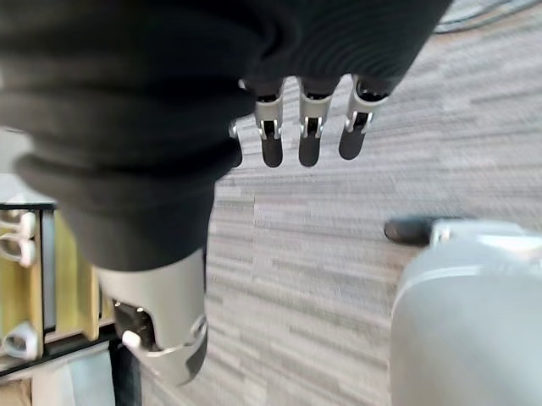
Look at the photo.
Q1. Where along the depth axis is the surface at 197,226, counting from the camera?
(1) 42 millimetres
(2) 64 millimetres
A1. 2

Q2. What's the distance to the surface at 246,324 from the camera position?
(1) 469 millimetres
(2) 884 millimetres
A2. 2

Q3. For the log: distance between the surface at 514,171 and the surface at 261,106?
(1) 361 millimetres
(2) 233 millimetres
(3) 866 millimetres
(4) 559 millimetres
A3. 4

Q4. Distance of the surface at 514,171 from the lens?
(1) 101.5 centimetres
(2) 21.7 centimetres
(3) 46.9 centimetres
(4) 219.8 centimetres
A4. 3

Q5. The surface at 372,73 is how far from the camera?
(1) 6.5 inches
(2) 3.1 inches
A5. 2

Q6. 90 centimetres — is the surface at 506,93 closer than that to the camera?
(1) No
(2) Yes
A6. 2

